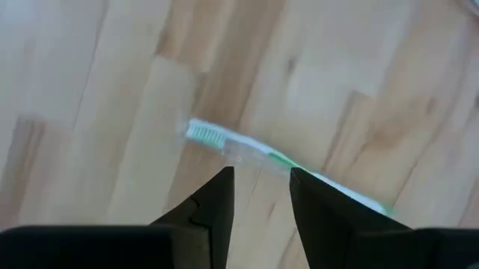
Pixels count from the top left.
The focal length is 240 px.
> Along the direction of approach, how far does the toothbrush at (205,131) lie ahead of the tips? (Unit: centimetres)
8.4 centimetres.
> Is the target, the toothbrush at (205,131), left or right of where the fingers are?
I'm going with left.
